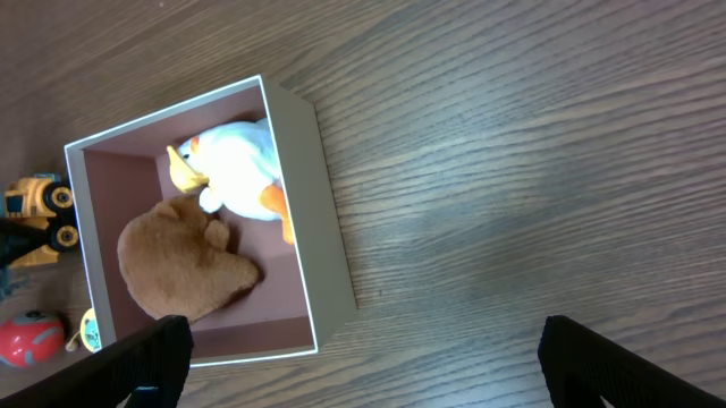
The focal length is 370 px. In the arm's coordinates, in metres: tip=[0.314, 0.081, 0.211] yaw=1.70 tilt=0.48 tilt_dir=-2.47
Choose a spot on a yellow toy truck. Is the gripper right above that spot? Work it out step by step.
Yellow toy truck: pixel (39, 231)
Going straight down, the gripper lands at: (429, 238)
Gap right in the picture ≈ -0.382 m
Gap up in the picture ≈ -0.002 m
Picture right, in the arm's axes = (cos(yaw), sin(yaw)) = (cos(1.70), sin(1.70)) = (-0.129, 0.992)
Picture up, in the arm's axes = (-sin(yaw), cos(yaw)) = (-0.992, -0.129)
Move = gap right * picture right + gap up * picture up = -0.382 * (-0.129, 0.992) + (-0.002) * (-0.992, -0.129) = (0.051, -0.379) m
New position = tip + move = (0.314, 0.081) + (0.051, -0.379) = (0.365, -0.298) m
Distance to move = sqrt(0.051^2 + (-0.379)^2) = 0.382 m
Lined up (within 0.02 m)? 0.382 >= 0.02, so no
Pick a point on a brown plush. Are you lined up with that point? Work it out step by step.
Brown plush: pixel (183, 273)
Going straight down, the gripper lands at: (429, 238)
Gap right in the picture ≈ -0.188 m
Gap up in the picture ≈ -0.027 m
Picture right, in the arm's axes = (cos(yaw), sin(yaw)) = (cos(1.70), sin(1.70)) = (-0.129, 0.992)
Picture up, in the arm's axes = (-sin(yaw), cos(yaw)) = (-0.992, -0.129)
Move = gap right * picture right + gap up * picture up = -0.188 * (-0.129, 0.992) + (-0.027) * (-0.992, -0.129) = (0.051, -0.183) m
New position = tip + move = (0.314, 0.081) + (0.051, -0.183) = (0.365, -0.102) m
Distance to move = sqrt(0.051^2 + (-0.183)^2) = 0.190 m
Lined up (within 0.02 m)? 0.190 >= 0.02, so no
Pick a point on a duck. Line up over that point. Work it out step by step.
Duck: pixel (225, 159)
Going straight down, the gripper lands at: (429, 238)
Gap right in the picture ≈ -0.144 m
Gap up in the picture ≈ 0.062 m
Picture right, in the arm's axes = (cos(yaw), sin(yaw)) = (cos(1.70), sin(1.70)) = (-0.129, 0.992)
Picture up, in the arm's axes = (-sin(yaw), cos(yaw)) = (-0.992, -0.129)
Move = gap right * picture right + gap up * picture up = -0.144 * (-0.129, 0.992) + 0.062 * (-0.992, -0.129) = (-0.043, -0.151) m
New position = tip + move = (0.314, 0.081) + (-0.043, -0.151) = (0.271, -0.070) m
Distance to move = sqrt((-0.043)^2 + (-0.151)^2) = 0.157 m
Lined up before moving (within 0.02 m)? 0.157 >= 0.02, so no
